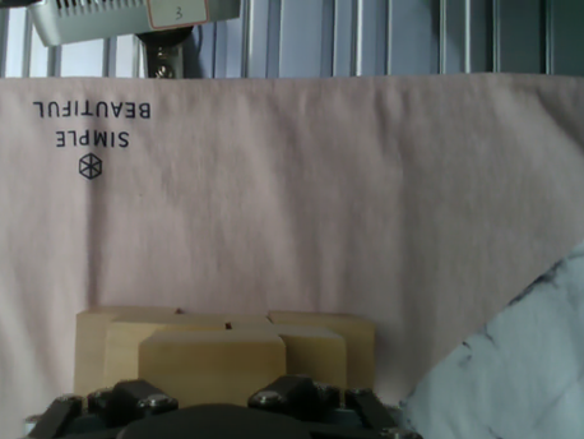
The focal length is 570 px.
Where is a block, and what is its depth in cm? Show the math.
Pixel: (209, 368)
Opposite edges: (139, 368), (284, 368)
Size in pixels = 284 - 139 = 145 px
Actual size ≈ 5.7 cm
Distance from the camera = focal length · actual size / size in pixels = 570 · 5.7 / 145 = 22.4 cm
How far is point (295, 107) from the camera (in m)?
0.417
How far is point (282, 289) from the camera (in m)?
0.409
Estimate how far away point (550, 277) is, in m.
0.411
